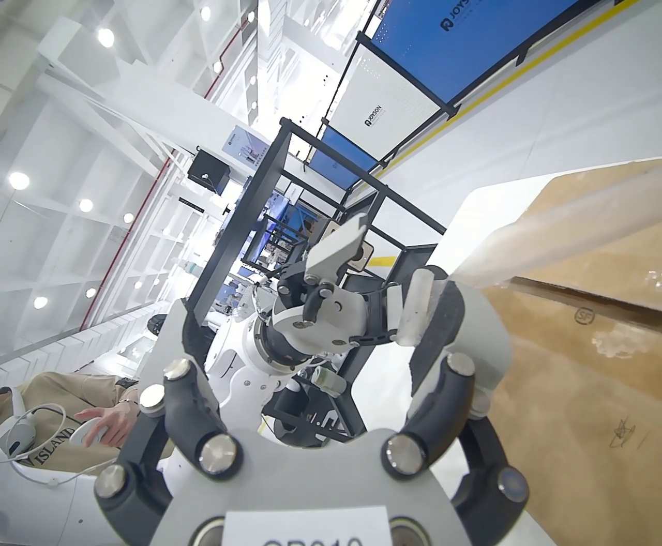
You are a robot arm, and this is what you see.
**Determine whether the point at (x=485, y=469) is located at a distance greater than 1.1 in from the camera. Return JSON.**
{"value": true}

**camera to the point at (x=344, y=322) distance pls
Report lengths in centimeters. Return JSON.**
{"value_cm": 20.0}

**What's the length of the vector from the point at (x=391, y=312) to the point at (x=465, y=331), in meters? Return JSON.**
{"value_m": 0.124}

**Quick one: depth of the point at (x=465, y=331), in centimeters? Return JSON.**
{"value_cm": 7.5}

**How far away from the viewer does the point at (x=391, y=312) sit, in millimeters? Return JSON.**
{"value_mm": 198}

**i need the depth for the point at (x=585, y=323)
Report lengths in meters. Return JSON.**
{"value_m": 0.132}

